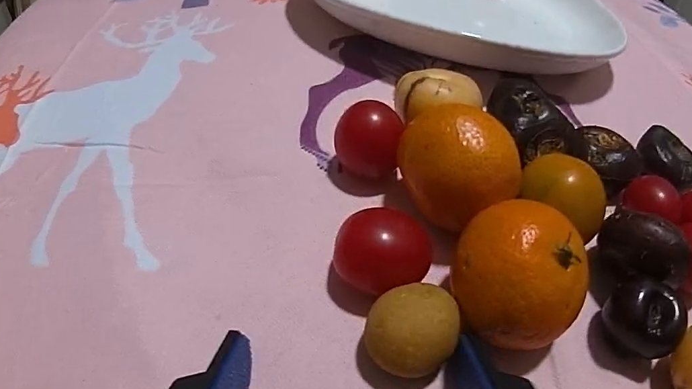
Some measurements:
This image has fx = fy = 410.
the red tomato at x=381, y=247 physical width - 0.030 metres
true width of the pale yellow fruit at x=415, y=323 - 0.026 metres
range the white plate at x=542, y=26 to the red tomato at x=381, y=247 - 0.274 metres
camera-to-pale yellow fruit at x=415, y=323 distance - 0.110 metres
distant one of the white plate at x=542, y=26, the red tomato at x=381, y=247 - the white plate
